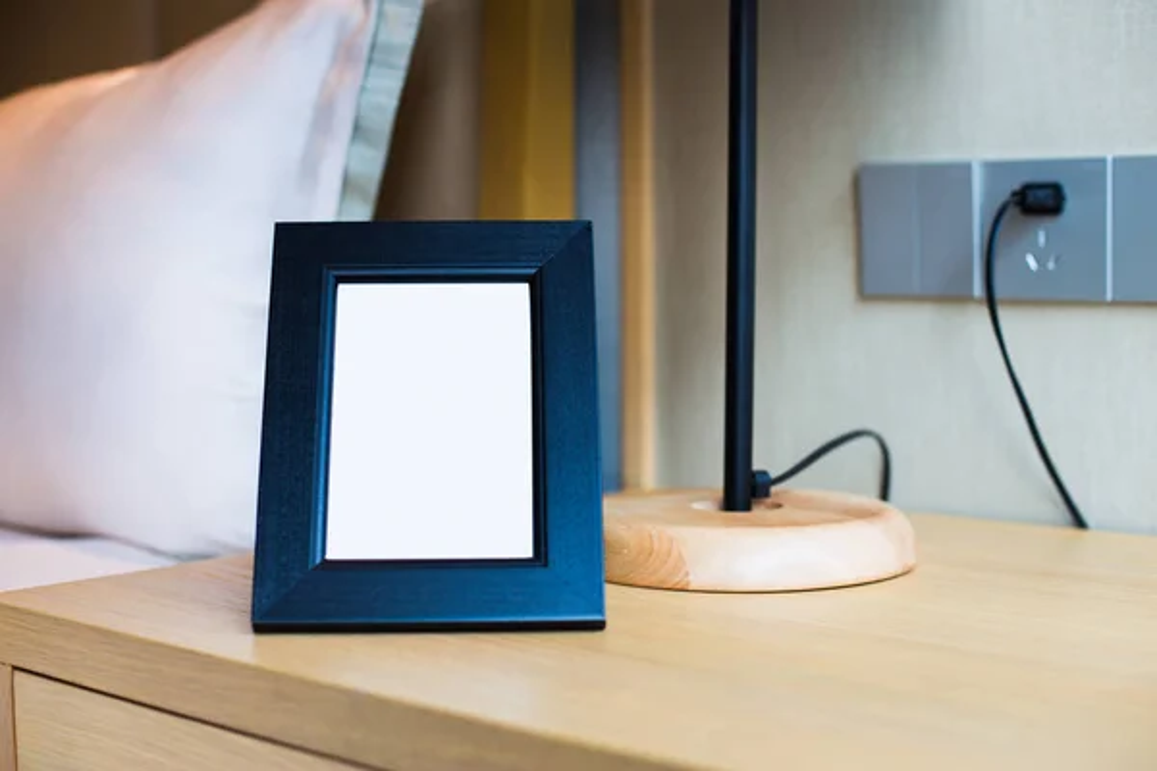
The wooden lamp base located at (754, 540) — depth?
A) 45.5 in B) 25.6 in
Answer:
A) 45.5 in
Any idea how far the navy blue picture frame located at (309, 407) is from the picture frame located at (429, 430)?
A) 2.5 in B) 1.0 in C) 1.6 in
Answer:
A) 2.5 in
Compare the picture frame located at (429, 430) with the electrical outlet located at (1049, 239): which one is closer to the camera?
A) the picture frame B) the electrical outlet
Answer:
A) the picture frame
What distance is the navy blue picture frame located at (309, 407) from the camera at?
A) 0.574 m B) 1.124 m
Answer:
B) 1.124 m
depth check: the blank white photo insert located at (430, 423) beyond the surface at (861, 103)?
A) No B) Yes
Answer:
A) No
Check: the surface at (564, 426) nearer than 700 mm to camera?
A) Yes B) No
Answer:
B) No
